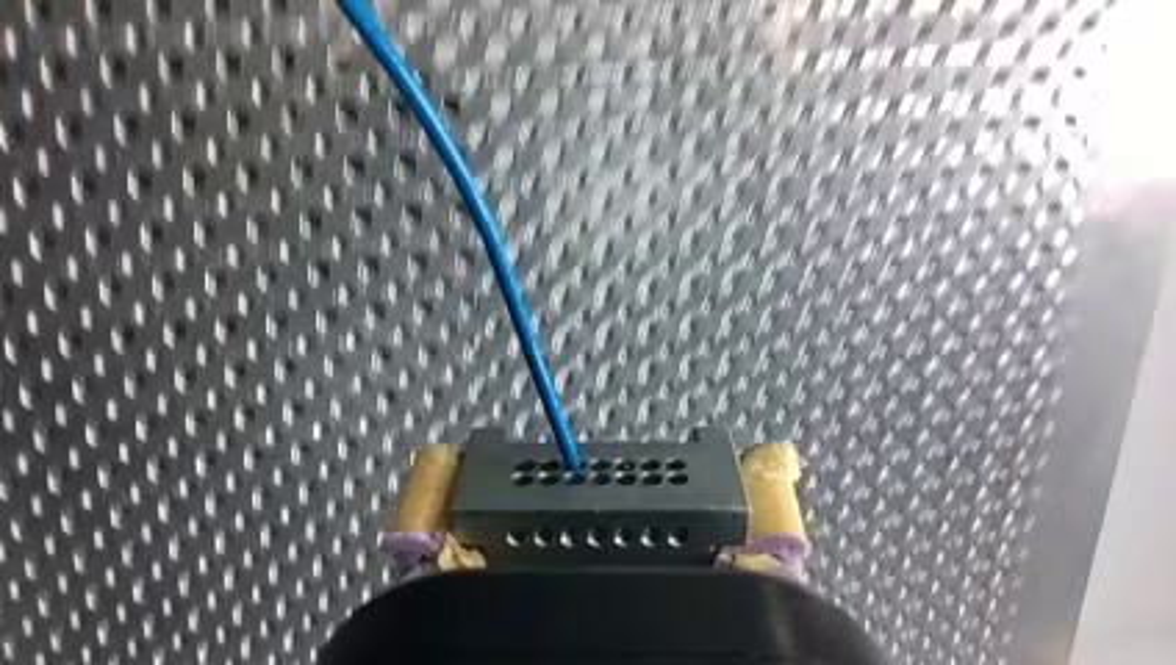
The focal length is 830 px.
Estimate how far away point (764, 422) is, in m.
0.415
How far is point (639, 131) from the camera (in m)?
0.350
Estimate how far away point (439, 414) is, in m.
0.381
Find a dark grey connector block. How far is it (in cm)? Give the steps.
Pixel: (650, 508)
Endpoints: (456, 495), (744, 495)
Apparent size = 744 - 456 = 288 px
True size: about 4.1 cm
Depth = focal length * true size / apparent size = 830 * 4.1 / 288 = 11.8 cm
